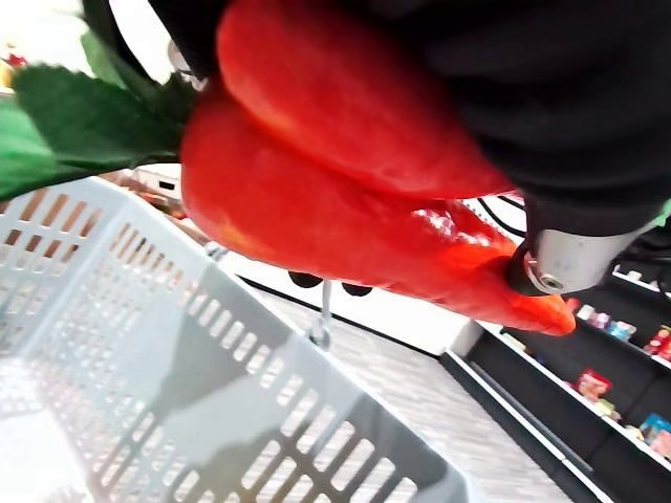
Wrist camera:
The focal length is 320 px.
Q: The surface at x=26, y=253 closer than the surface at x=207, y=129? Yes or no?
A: No
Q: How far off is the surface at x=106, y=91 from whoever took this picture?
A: 6.2 cm
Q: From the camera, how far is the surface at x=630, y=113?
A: 4.4 cm
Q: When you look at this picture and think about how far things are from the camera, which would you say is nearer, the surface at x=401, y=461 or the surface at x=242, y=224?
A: The surface at x=242, y=224
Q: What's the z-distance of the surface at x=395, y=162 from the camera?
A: 6.1 cm
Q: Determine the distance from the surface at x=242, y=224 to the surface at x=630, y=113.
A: 6.7 cm
